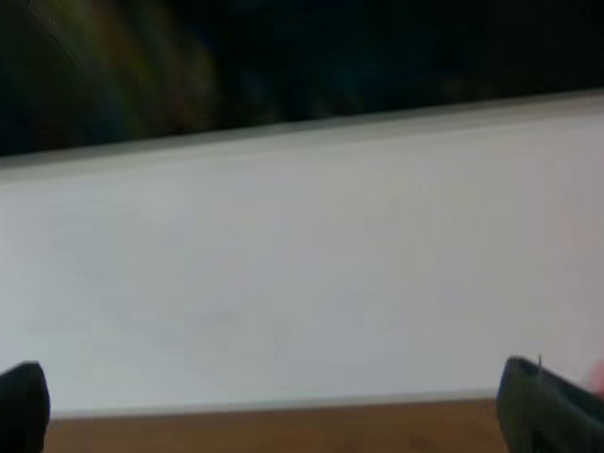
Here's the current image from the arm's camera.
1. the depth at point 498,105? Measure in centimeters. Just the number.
54.7
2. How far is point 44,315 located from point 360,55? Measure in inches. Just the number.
21.0
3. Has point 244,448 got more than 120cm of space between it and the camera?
no
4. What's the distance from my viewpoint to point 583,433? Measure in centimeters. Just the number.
7.4
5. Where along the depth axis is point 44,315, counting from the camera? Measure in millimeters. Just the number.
602
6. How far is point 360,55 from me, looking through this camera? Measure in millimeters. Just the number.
541
